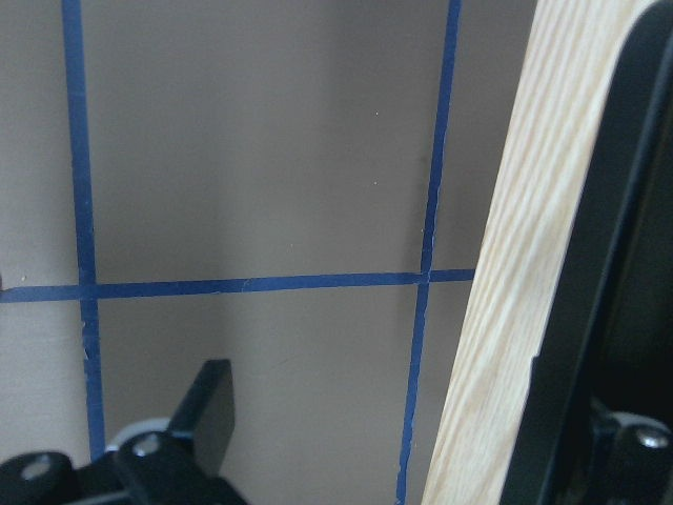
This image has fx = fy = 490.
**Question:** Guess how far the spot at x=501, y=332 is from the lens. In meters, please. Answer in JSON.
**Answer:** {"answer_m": 0.16}

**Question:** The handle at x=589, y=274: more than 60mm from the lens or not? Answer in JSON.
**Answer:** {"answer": true}

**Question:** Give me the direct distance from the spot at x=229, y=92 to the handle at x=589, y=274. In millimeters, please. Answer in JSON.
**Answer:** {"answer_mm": 262}

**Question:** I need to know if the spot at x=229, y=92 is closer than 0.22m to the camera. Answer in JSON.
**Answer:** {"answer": false}

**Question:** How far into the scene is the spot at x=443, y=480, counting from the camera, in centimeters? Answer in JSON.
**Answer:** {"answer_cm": 20}

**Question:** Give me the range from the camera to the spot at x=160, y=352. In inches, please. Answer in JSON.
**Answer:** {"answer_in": 13}

